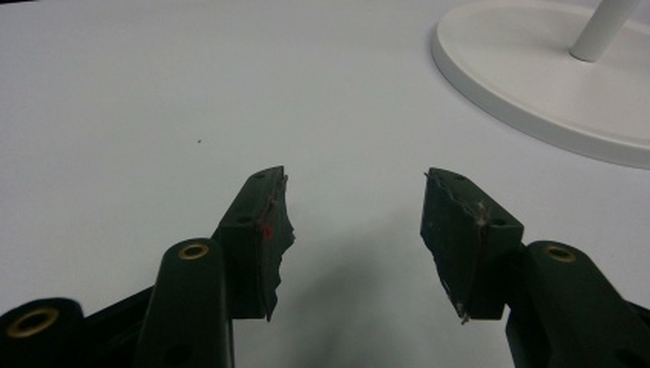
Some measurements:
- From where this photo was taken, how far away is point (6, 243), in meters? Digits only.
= 0.129
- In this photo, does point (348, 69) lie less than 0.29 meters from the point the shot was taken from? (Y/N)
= Y.
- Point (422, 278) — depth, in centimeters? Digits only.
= 12.8
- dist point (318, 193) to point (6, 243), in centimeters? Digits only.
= 12.5
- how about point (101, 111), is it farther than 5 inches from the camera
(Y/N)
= Y.
